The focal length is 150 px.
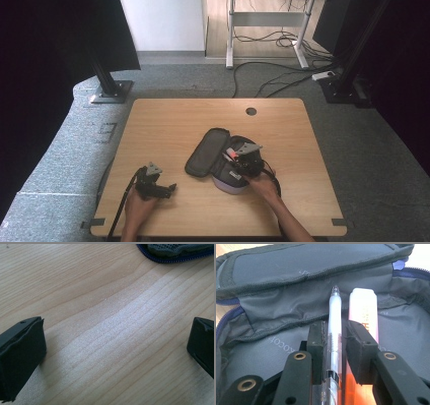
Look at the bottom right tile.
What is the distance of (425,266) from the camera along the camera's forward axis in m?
0.201

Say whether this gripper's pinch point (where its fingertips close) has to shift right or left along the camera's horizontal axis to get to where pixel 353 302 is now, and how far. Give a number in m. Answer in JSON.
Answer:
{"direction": "right", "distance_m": 0.019}

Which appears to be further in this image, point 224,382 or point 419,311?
point 419,311

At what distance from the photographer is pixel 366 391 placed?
8.3cm

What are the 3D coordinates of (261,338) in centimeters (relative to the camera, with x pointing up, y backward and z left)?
(-1.2, -13.2, 5.5)

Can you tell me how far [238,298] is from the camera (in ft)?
0.415

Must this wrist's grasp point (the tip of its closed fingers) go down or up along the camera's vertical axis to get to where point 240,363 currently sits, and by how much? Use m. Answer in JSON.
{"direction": "down", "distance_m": 0.026}

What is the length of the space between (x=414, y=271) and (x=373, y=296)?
0.053 m

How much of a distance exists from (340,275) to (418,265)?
13.5 cm

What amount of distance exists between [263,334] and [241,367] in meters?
0.032

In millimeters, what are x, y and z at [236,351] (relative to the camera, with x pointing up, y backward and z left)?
(-23, -124, 74)

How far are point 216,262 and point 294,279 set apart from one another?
10.9cm

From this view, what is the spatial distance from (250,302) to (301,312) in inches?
1.82

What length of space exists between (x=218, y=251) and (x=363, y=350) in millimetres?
240

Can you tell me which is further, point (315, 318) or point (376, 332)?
point (315, 318)

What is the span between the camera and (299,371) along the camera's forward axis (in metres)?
0.060

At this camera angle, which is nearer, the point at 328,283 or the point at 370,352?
the point at 370,352

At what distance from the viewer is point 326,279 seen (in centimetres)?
14.2

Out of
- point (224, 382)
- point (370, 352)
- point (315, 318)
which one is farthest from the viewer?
point (315, 318)

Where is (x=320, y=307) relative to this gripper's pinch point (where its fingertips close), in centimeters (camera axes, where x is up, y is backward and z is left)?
(2.4, -3.8, 1.1)

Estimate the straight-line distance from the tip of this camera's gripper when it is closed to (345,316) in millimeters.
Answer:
38

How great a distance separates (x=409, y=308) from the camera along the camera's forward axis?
0.156 meters

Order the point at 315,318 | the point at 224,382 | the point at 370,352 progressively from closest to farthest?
1. the point at 370,352
2. the point at 224,382
3. the point at 315,318

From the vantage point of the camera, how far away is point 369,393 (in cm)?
8.0

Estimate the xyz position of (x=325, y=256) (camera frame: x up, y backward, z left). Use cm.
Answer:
(7.3, -15.5, -0.3)

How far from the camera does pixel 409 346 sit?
0.134 m

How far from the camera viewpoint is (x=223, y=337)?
11.3 cm
